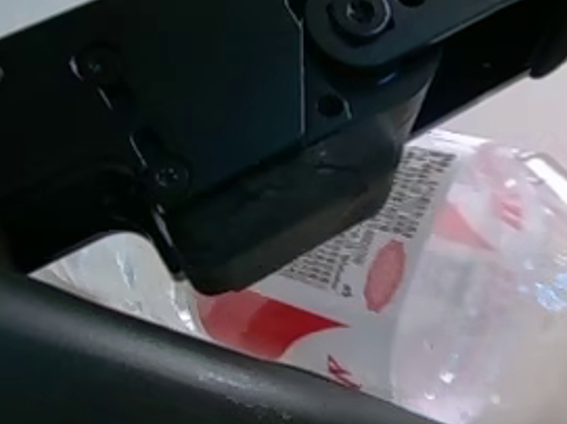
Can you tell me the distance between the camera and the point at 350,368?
136mm

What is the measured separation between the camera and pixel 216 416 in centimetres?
6.4

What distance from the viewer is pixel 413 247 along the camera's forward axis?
0.131 m

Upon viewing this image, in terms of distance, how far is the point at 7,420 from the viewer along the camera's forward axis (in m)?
0.057

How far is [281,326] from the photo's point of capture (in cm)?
14.5
